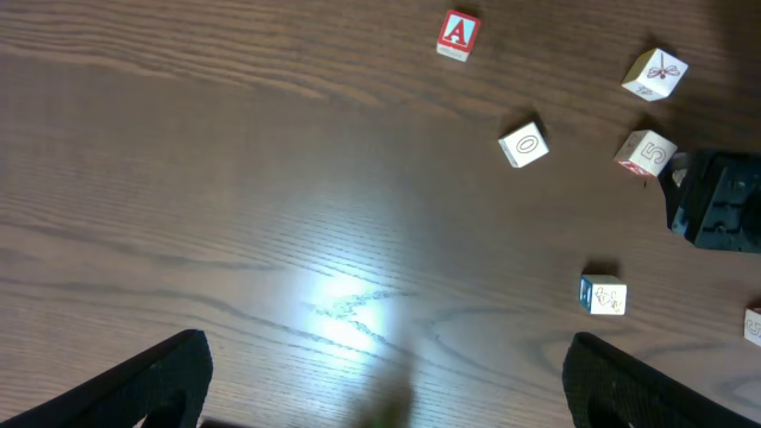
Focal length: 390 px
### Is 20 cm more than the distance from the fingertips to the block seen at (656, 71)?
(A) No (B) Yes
(A)

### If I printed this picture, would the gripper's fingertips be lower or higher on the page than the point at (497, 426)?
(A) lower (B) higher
(B)

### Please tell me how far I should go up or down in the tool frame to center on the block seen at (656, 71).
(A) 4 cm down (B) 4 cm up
(B)

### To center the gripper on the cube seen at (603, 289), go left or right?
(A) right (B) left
(A)

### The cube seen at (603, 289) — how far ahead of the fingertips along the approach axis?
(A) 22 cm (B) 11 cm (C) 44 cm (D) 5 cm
(A)

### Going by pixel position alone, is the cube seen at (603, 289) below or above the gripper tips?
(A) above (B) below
(A)

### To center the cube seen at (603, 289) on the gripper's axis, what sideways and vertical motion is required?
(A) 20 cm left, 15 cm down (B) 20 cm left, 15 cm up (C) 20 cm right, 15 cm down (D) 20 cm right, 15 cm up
(C)

